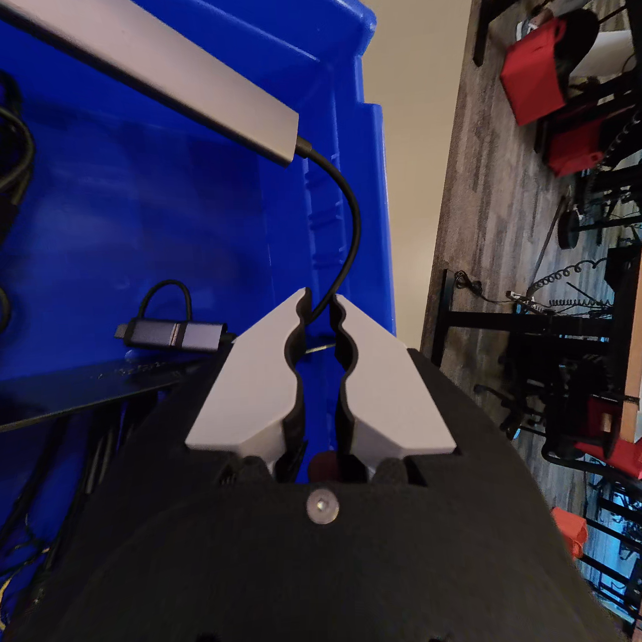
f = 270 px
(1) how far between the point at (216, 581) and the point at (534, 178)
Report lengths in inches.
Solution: Close to 121.4 in.
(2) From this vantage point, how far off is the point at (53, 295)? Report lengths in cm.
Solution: Looks like 13.5 cm.
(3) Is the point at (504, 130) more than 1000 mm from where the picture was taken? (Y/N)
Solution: Y
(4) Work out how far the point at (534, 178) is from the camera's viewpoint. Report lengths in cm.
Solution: Maybe 223.6 cm.
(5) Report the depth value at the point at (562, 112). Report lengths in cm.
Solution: It's 210.8 cm away.
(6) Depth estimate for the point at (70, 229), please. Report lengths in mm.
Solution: I'd estimate 138 mm.
